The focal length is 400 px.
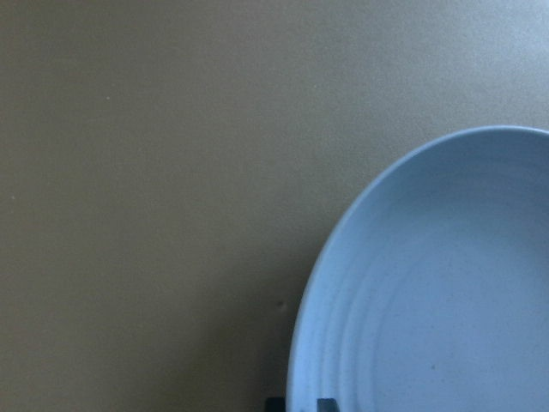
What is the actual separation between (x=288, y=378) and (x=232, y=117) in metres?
0.113

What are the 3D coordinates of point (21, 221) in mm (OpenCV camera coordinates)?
(-95, 5, 150)

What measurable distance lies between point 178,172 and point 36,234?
0.058 m

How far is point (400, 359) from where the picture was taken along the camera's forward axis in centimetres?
17.2

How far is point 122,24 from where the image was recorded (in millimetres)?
175

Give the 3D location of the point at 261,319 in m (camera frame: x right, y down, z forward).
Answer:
(-0.006, 0.046, 0.164)

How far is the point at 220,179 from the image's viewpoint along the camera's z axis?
0.563 ft

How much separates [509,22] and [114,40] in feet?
0.721

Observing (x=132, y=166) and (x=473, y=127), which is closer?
(x=132, y=166)

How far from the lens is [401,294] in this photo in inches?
6.98

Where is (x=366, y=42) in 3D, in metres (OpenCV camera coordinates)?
(0.047, -0.085, 0.205)

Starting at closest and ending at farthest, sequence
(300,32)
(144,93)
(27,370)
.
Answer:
(27,370) < (144,93) < (300,32)

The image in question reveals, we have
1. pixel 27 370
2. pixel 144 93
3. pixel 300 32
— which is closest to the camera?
pixel 27 370

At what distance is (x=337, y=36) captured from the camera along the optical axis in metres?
0.202

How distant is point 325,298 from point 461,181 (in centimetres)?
8.6

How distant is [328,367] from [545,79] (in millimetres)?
208

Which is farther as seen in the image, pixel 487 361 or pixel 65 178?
pixel 487 361

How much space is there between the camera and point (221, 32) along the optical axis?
0.186 m

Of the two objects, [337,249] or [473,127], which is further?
[473,127]

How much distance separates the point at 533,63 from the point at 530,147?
3.20 inches

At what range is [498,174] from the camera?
18.9 cm

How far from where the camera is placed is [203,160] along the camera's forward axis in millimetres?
172

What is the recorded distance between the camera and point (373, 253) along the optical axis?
0.174m
